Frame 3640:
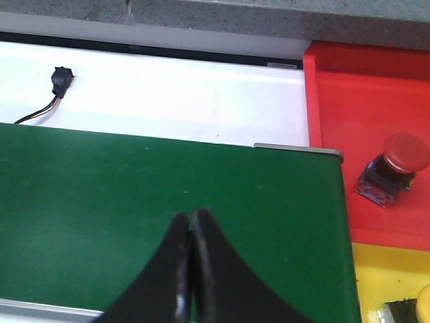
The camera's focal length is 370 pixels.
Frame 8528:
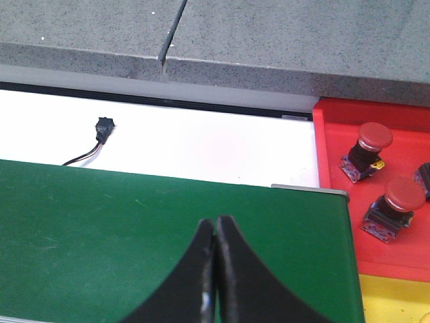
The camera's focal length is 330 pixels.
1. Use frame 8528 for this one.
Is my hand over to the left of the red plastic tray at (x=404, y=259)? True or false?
True
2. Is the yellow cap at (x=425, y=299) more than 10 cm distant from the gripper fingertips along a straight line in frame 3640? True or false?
True
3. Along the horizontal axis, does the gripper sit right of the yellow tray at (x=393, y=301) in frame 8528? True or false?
False
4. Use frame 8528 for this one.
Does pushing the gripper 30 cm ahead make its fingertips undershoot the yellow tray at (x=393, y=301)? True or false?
False
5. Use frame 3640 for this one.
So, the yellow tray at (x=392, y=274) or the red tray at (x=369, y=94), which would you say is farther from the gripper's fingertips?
The red tray
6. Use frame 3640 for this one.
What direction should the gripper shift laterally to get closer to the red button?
Right
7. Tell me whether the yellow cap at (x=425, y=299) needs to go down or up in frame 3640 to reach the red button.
Up
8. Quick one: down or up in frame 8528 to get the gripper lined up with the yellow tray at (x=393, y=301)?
Down
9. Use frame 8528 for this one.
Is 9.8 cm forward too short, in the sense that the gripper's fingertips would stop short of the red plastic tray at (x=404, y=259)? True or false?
True
